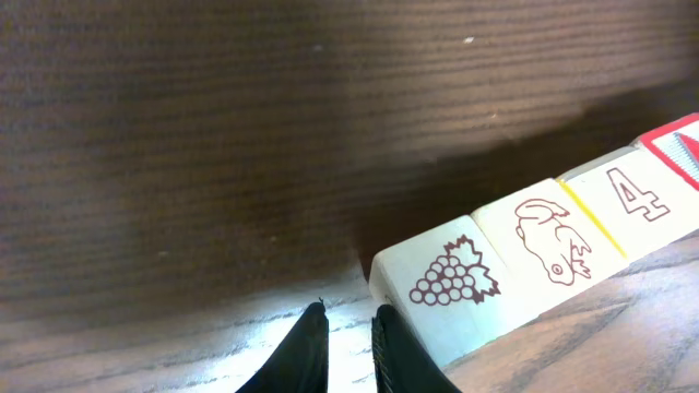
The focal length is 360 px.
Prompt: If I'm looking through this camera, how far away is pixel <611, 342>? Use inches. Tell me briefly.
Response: Pixel <611, 342> is at a depth of 6.0 in.

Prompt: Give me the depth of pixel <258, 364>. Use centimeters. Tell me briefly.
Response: Pixel <258, 364> lies at roughly 11.3 cm from the camera.

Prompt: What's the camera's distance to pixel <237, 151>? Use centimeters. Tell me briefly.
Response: Pixel <237, 151> has a depth from the camera of 10.3 cm.

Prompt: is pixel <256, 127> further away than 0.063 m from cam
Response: yes

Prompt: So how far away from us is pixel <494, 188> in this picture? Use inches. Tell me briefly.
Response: The distance between the lens and pixel <494, 188> is 5.0 in.

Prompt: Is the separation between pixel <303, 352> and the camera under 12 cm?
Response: yes

